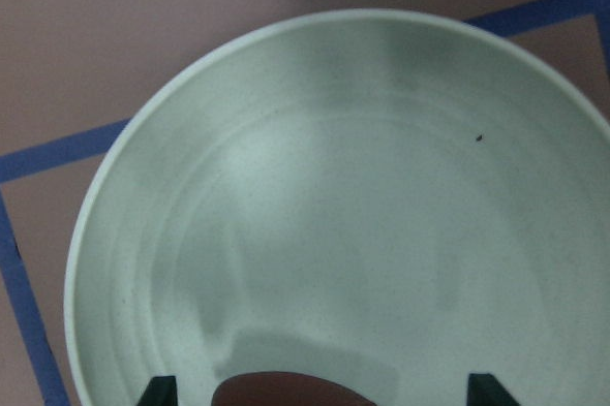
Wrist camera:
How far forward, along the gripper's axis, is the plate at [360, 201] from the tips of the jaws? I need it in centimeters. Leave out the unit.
2.3
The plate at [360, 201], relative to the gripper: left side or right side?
right
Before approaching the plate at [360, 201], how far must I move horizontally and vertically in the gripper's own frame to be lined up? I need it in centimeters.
right by 1.7 and up by 6.0
